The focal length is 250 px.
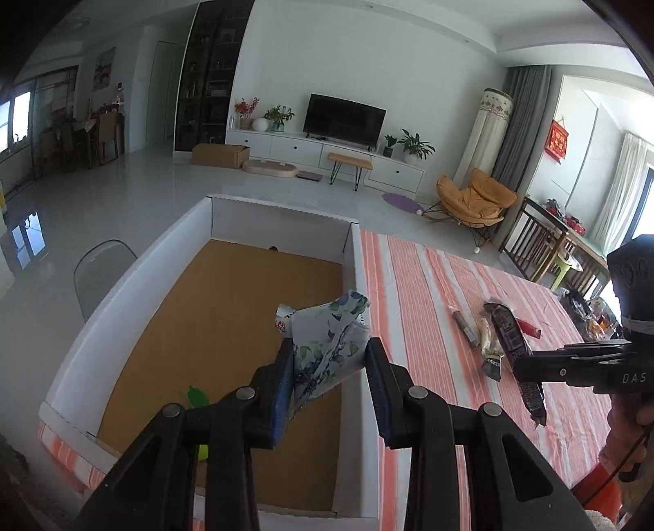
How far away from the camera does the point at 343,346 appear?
9.9 centimetres

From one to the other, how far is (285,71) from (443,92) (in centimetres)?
180.0

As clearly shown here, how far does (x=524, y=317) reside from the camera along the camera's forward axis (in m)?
0.537

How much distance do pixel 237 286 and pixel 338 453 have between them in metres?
0.303

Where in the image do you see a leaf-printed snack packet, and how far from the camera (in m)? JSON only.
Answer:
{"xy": [327, 347], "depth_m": 0.098}

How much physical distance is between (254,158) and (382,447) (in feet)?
9.814

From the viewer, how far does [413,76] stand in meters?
1.997

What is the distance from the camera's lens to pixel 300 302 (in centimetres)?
41.3

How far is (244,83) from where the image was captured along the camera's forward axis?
7.015ft

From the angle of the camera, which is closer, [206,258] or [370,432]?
[370,432]

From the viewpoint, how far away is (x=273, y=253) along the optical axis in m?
0.504

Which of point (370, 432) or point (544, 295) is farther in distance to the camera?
point (544, 295)

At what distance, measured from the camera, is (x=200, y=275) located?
1.344 ft

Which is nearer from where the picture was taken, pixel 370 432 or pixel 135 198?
pixel 370 432

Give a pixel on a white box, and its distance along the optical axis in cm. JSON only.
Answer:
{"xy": [356, 262], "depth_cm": 37.0}

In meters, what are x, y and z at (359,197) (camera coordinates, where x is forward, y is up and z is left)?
(2.430, 0.828, -0.296)

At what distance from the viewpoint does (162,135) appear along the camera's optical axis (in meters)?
3.041

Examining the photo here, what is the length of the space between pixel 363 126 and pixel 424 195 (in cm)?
109.0

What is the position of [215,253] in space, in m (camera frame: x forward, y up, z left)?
(0.463, 0.053, 0.228)
